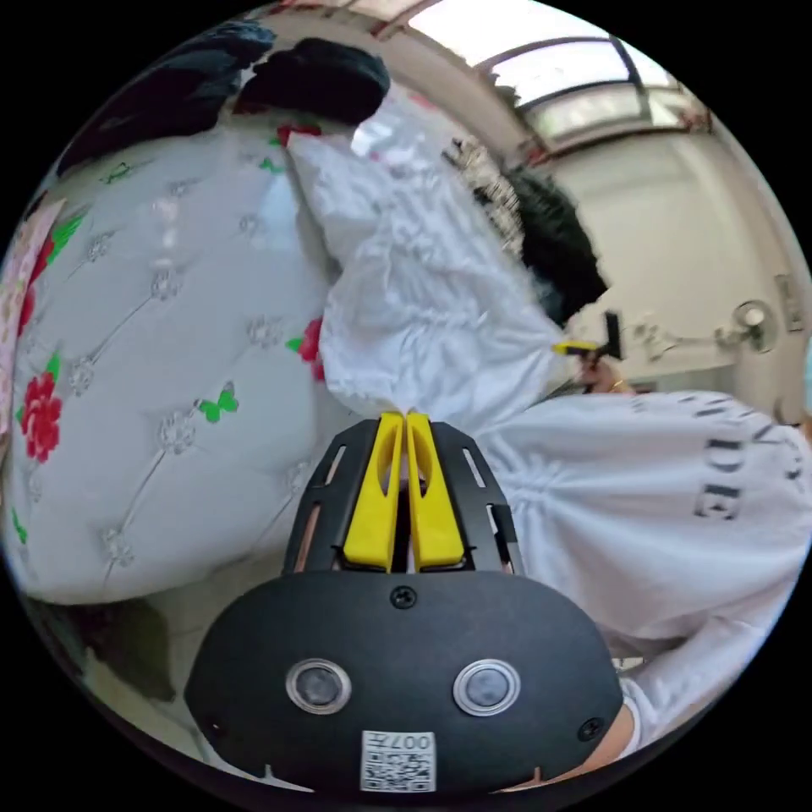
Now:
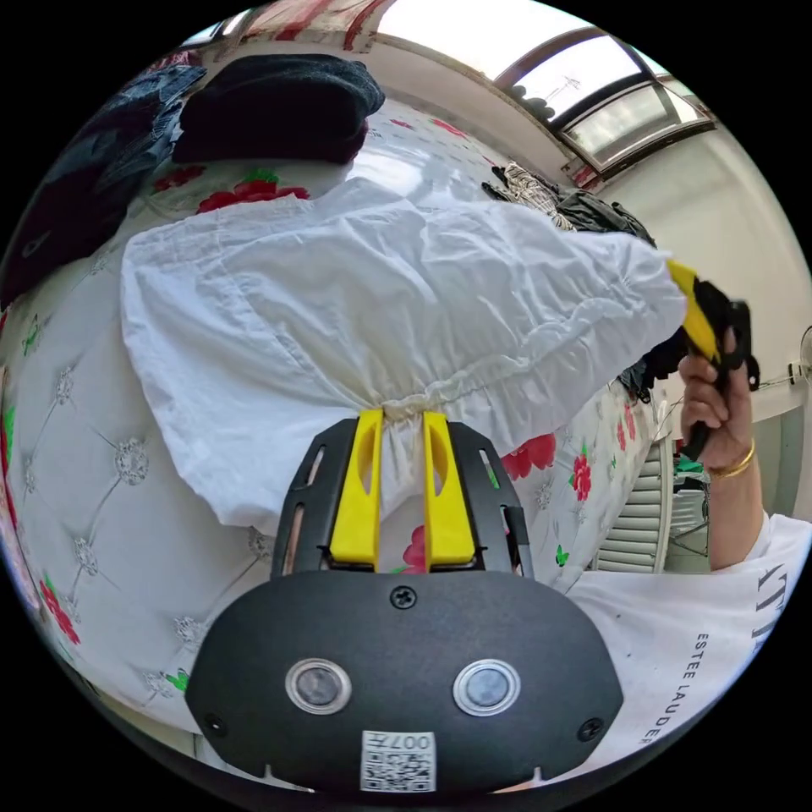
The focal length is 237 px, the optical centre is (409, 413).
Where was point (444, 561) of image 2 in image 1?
on the gripper
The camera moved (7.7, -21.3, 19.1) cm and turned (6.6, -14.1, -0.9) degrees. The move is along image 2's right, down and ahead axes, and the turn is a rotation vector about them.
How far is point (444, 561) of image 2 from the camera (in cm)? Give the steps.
In image 1: it moves with the camera, so can't triangulate
Estimated depth ≈ 6.1 cm
